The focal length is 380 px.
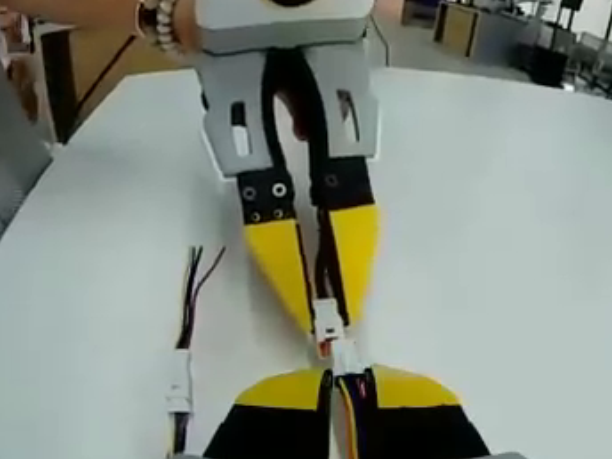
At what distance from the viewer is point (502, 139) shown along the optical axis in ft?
1.26

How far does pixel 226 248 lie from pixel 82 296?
9.3cm

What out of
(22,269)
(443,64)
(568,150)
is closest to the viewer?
(22,269)

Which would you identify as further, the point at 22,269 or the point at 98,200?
the point at 98,200

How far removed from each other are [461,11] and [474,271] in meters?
4.83

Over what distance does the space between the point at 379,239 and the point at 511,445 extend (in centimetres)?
14.8

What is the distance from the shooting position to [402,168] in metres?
0.31

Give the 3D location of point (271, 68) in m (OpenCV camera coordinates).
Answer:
(-0.018, -0.076, 0.168)

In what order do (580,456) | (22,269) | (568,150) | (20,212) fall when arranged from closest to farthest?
(580,456)
(22,269)
(20,212)
(568,150)

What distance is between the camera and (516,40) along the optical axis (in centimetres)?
368.0

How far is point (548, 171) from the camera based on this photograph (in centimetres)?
32.9

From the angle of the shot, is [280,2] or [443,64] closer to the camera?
[280,2]

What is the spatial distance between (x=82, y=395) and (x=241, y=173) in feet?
0.42

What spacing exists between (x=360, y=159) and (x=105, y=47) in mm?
1917

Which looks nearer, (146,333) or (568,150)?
(146,333)

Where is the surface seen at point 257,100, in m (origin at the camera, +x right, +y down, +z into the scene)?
(-0.022, -0.057, 0.159)

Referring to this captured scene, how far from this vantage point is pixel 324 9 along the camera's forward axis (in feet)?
0.44

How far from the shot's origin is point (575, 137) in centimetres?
42.1

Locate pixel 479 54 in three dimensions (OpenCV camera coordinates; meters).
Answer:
(2.061, -2.104, 3.829)

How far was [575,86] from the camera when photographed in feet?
11.79

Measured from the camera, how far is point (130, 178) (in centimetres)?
28.2

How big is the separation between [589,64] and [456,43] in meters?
1.84

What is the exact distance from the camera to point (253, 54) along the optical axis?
160 mm
